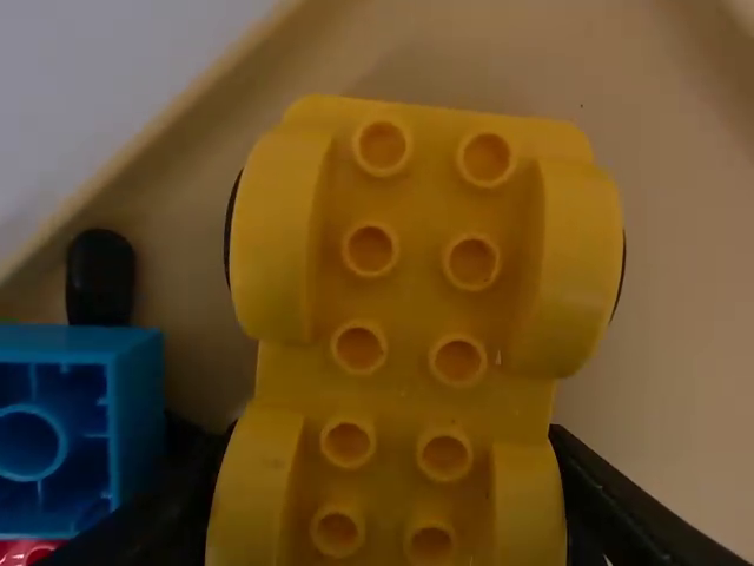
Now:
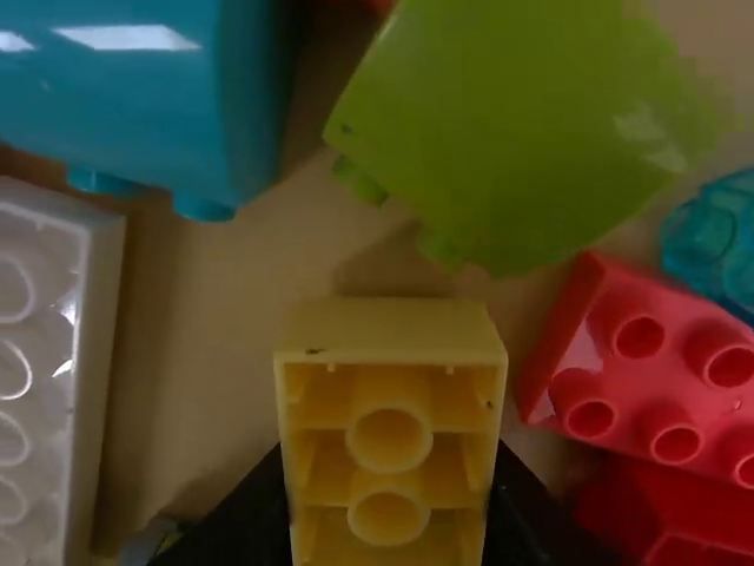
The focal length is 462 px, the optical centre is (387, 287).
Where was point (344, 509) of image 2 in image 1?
out of view
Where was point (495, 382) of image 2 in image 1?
moved
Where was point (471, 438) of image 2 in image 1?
on the gripper
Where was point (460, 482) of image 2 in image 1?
moved
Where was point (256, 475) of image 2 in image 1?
on the gripper
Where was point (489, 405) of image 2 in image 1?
moved
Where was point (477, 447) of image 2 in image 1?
on the gripper
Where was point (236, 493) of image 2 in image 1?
on the gripper
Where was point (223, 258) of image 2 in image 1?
out of view
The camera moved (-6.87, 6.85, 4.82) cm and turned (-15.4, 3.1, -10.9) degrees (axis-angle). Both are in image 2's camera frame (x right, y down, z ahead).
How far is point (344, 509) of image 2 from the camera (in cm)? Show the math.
In image 1: out of view, so can't triangulate
Estimated depth ≈ 8.1 cm
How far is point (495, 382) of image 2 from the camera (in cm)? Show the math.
In image 1: it moved, so can't triangulate
Estimated depth ≈ 6.6 cm
